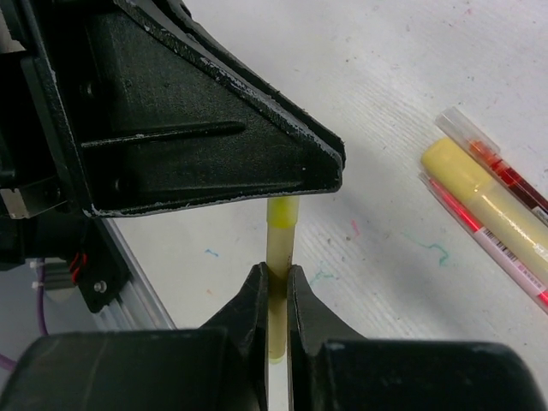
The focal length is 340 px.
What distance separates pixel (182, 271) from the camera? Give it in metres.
It's about 0.335 metres away.
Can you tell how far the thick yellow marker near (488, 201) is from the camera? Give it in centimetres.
It's 20.6 centimetres away.
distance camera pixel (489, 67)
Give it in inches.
That's 8.9 inches.
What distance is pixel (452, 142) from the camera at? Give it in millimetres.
That's 219 millimetres.
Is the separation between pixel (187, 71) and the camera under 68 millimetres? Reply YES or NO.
NO
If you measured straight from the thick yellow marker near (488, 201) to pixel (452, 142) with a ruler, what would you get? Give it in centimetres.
Around 4.4 centimetres, point to point.
